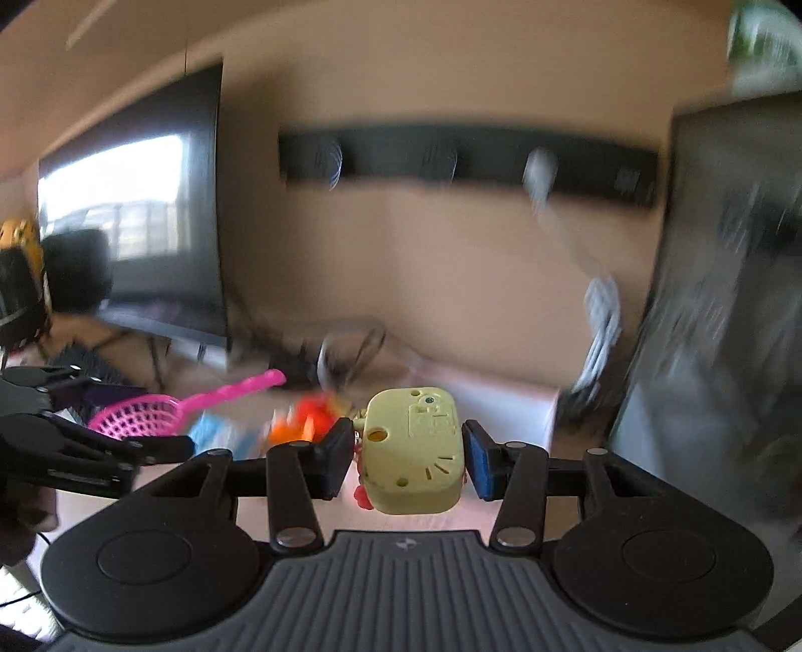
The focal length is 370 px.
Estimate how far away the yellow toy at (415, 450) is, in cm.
12.3
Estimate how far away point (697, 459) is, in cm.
21.3
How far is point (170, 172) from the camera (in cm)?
42.3
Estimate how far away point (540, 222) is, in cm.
41.4
